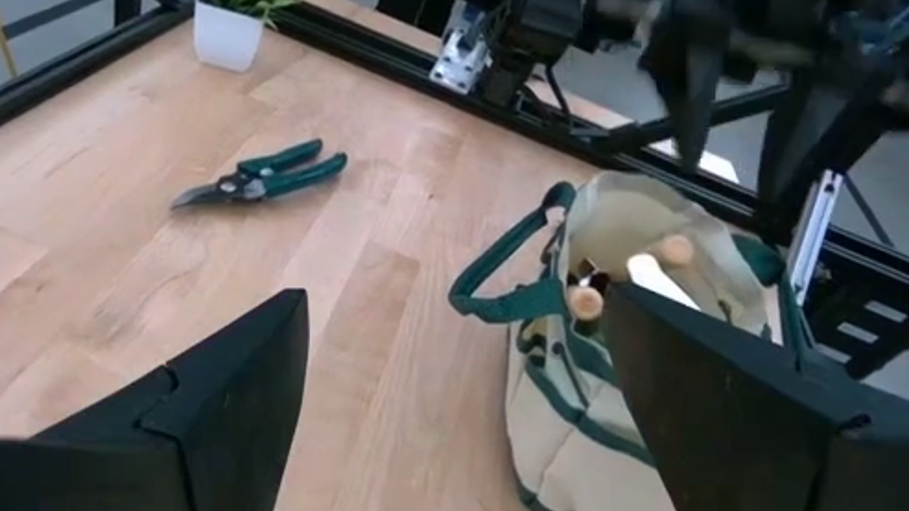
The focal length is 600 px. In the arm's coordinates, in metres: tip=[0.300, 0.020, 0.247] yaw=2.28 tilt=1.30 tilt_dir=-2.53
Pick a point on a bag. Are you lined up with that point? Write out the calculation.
Bag: pixel (589, 482)
Spot straight below the gripper: below the image
Gap right in the image: about 0.169 m
Gap up in the image: about 0.097 m
Image right, in the arm's axes = (cos(yaw), sin(yaw)) = (cos(2.28), sin(2.28)) = (-0.651, 0.759)
Image up, in the arm's axes = (-sin(yaw), cos(yaw)) = (-0.759, -0.651)
Move = gap right * image right + gap up * image up = 0.169 * (-0.651, 0.759) + 0.097 * (-0.759, -0.651) = (-0.184, 0.065) m
Target = tip + move = (0.300, 0.020) + (-0.184, 0.065) = (0.116, 0.085) m
Distance to move = sqrt((-0.184)^2 + 0.065^2) = 0.195 m
Lined up (within 0.02 m)? 0.195 >= 0.02, so no
